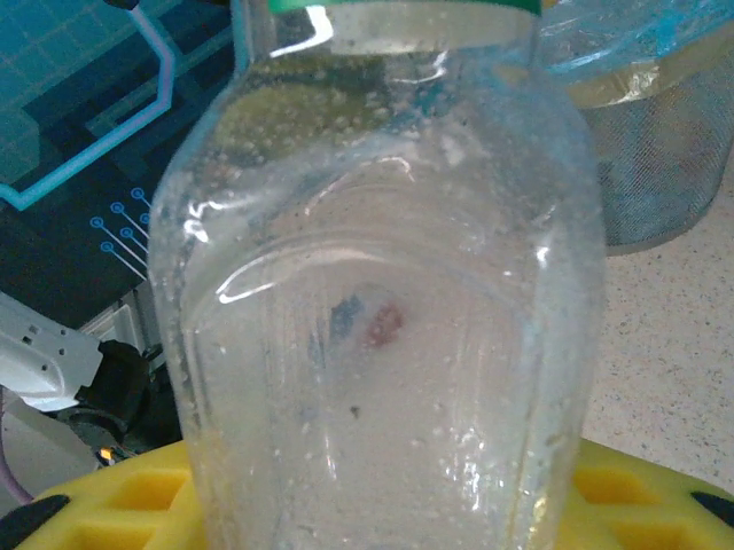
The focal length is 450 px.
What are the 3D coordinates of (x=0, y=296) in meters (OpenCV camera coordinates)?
(-0.294, 0.013, 0.355)

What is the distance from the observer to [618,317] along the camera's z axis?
0.409 metres

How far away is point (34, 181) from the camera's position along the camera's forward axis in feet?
1.956

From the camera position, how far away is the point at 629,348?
38.9cm

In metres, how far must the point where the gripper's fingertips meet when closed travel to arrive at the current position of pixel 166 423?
0.461

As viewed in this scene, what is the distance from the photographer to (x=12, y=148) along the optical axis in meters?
0.565

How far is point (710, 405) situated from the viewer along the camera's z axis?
1.120ft

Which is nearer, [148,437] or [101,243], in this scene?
[148,437]

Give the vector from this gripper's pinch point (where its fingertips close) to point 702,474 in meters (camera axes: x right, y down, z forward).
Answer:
(0.237, 0.105, 0.225)

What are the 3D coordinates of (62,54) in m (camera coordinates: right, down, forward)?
(-0.373, -0.275, 0.541)

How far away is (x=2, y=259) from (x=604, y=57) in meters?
0.757

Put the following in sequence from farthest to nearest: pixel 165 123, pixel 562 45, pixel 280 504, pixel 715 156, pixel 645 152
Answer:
pixel 165 123, pixel 715 156, pixel 645 152, pixel 562 45, pixel 280 504

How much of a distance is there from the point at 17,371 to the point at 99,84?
397mm

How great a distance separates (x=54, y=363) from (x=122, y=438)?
0.351ft

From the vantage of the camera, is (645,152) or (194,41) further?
(194,41)

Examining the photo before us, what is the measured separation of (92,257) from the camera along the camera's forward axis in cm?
68.7

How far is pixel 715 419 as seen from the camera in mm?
335

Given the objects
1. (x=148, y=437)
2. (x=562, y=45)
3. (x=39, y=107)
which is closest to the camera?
(x=562, y=45)

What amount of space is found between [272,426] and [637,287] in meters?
0.459

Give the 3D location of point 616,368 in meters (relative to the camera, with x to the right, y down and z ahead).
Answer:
(0.213, 0.076, 0.383)

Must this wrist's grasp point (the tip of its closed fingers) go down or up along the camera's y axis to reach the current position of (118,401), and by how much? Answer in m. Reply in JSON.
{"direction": "down", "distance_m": 0.081}

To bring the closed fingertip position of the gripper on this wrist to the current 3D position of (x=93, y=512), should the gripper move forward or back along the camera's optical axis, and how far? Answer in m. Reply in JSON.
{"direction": "back", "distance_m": 0.034}

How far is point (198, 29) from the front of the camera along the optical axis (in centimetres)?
59.9

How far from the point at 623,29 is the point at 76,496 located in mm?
329

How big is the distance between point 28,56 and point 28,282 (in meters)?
0.317

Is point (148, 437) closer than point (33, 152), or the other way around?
point (148, 437)

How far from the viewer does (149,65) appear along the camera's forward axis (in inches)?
23.34
